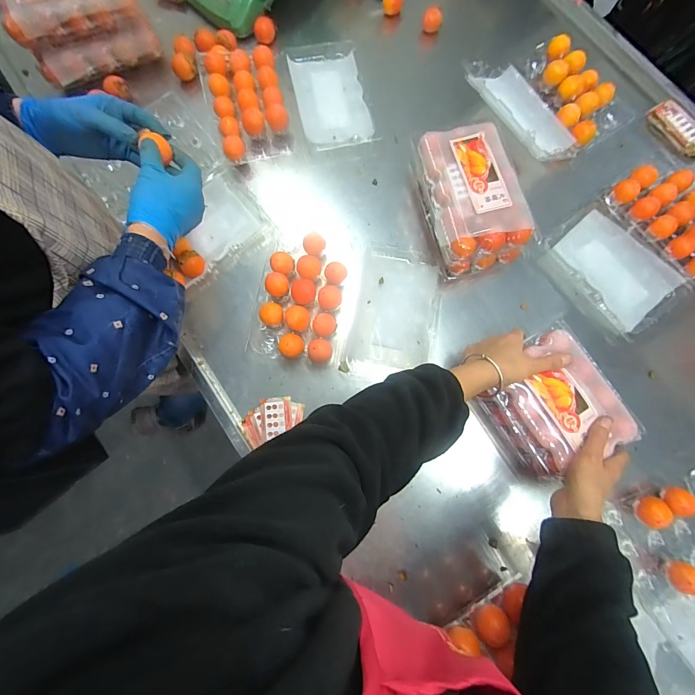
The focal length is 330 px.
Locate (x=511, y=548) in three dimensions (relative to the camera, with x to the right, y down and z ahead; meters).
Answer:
(0.258, 0.318, 0.526)

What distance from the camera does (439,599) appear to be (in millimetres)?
536

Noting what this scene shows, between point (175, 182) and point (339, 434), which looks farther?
point (175, 182)

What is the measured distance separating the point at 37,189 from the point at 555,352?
25.20 inches

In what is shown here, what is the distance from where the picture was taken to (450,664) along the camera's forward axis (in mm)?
213

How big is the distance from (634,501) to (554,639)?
307mm

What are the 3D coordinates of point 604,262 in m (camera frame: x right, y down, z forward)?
(0.455, -0.151, 0.592)

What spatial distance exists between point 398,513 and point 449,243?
1.418 feet

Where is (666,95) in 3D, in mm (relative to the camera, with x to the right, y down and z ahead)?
(637, -504, 668)

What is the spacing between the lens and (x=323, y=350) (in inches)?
21.07

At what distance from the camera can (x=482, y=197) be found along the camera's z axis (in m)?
0.514

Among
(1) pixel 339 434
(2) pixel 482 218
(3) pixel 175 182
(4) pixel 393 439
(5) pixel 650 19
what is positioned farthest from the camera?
(5) pixel 650 19

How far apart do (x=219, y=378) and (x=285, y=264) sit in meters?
0.223

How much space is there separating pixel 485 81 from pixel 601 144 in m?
0.292

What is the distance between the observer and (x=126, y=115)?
45.5 centimetres

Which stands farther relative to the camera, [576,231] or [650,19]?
[650,19]

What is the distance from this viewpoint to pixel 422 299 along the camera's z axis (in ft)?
1.948

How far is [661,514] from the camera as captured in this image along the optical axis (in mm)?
495

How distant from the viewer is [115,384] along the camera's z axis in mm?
343

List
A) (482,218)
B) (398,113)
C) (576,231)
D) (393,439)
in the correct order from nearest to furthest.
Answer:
1. (393,439)
2. (482,218)
3. (576,231)
4. (398,113)

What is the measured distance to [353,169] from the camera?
0.650 m

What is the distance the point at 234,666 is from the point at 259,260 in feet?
1.887
